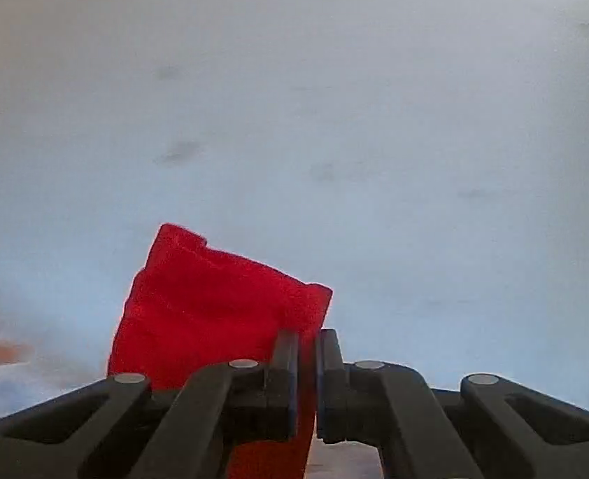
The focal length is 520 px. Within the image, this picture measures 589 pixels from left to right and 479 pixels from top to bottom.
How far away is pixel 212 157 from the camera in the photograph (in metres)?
1.408

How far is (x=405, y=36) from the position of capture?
1.453 meters

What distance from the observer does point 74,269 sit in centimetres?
137.4

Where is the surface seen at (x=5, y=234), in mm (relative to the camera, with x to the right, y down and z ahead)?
(-853, -8, 1377)

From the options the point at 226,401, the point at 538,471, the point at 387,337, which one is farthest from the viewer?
the point at 387,337

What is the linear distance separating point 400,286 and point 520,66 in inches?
30.75

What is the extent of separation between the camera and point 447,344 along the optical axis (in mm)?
1376

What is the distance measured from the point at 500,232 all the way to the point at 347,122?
0.534m

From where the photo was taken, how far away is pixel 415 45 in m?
1.452

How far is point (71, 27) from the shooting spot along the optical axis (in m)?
1.431

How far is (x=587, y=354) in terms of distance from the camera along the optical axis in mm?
1377

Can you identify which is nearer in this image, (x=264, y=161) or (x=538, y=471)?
(x=538, y=471)

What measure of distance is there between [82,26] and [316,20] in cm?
72.6

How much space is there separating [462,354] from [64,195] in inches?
47.49

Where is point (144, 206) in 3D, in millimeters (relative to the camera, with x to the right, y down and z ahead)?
(-411, -87, 1393)

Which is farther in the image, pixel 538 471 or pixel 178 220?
pixel 178 220

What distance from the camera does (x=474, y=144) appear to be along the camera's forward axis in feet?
4.689

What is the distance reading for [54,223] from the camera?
1383 millimetres

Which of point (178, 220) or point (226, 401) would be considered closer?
point (226, 401)

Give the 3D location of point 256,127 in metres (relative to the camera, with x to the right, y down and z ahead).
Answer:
(-0.106, -0.308, 1.418)

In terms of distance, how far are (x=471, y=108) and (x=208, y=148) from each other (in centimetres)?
76.7

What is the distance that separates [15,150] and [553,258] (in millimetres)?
1631

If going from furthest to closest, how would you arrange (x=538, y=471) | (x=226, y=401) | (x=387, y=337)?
(x=387, y=337), (x=226, y=401), (x=538, y=471)
